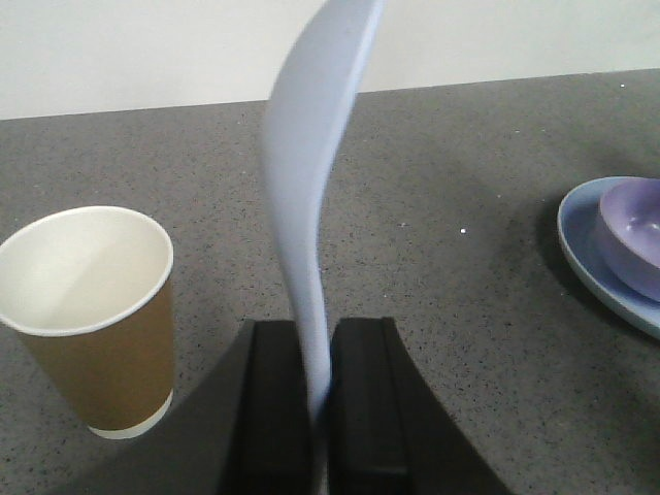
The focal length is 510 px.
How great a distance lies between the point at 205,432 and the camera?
7.2 cm

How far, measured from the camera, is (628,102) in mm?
737

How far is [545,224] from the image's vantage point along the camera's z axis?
0.515 metres

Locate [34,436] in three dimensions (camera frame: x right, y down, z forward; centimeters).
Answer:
(-17.7, 13.1, 32.3)

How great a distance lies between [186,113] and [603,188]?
1.567 feet

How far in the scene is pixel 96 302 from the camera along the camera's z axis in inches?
12.48

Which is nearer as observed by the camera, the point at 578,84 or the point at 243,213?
the point at 243,213

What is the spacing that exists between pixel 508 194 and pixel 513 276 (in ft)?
0.415

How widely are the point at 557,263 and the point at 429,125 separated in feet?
0.839

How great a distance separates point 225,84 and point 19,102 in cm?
23.6

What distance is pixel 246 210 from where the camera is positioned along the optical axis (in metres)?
0.504

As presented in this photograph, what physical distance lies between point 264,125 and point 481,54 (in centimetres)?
71.8

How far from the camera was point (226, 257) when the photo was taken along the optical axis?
453mm

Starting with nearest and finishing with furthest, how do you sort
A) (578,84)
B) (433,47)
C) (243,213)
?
(243,213) < (433,47) < (578,84)

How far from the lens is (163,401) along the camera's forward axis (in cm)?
32.4

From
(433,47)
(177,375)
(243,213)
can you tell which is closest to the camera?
(177,375)

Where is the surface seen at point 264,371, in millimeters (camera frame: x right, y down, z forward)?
(-10, 26, 94)

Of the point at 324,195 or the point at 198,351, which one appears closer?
the point at 198,351

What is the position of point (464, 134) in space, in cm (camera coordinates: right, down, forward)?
(18.5, -11.8, 64.2)

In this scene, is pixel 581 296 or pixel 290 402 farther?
pixel 581 296

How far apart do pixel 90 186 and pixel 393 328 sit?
484 mm

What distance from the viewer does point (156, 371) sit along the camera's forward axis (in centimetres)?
29.4

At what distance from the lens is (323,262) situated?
455 millimetres
